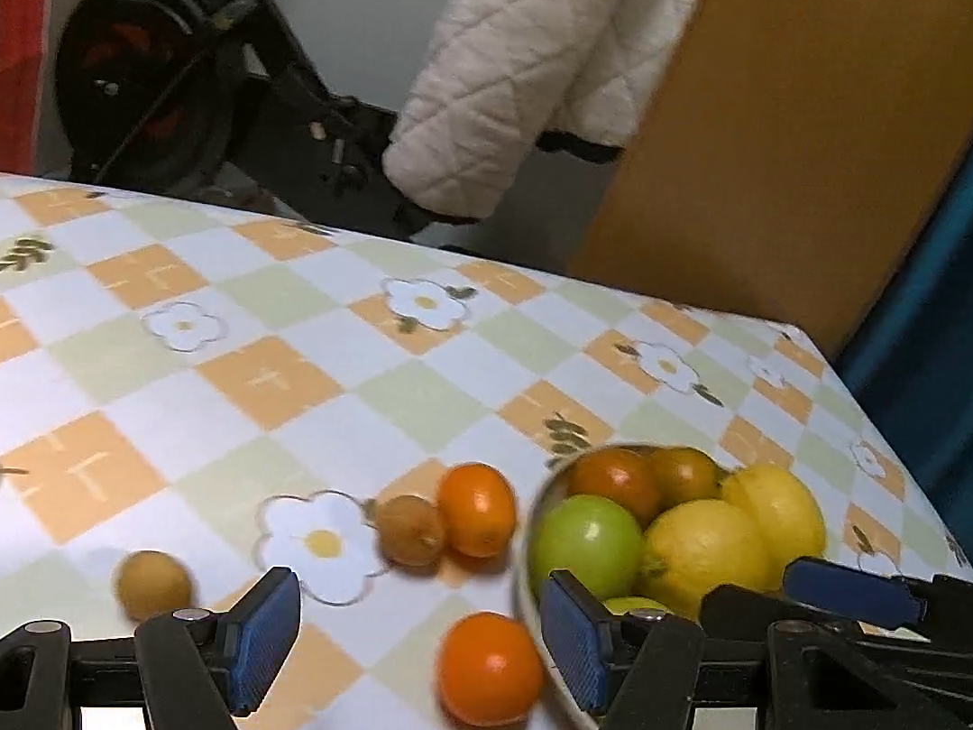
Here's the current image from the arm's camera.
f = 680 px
Which one's nearer, the small brown fruit at x=410, y=524 or the small orange at x=490, y=671? Tell me briefly.
Pretty sure it's the small orange.
teleop here, will the small brown fruit at x=410, y=524 fit between the pads at 1cm open? Yes or no?
No
